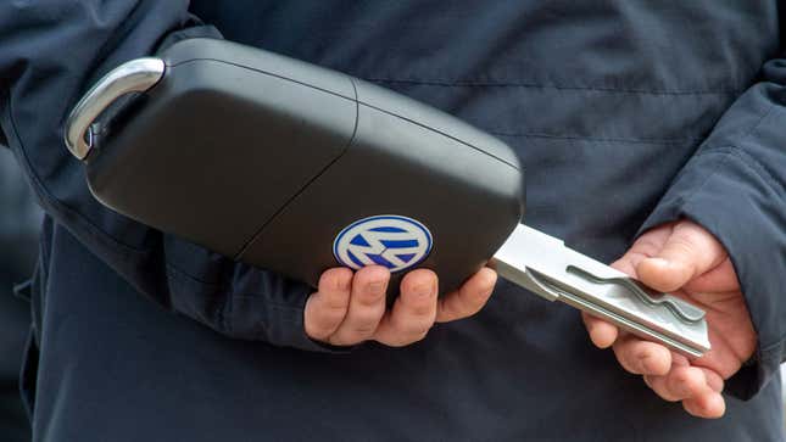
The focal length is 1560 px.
estimated 3D distance, the spot at (x=514, y=51) to the spot at (x=704, y=21) ... 0.112 m
est. distance the metal key blade seen at (x=601, y=290) to the oversized car key seen at (x=333, y=180) ... 0.162 m
distance camera to the spot at (x=410, y=330) ... 0.770 m
the chrome key ring depth ... 0.695 m
the oversized car key depth estimate ... 0.722 m
the chrome key ring seen at (x=106, y=96) / the spot at (x=410, y=330) distance ... 0.190 m
the metal key blade depth (from camera) ... 0.795 m
the spot at (x=704, y=21) distance from viewpoint ... 0.854 m
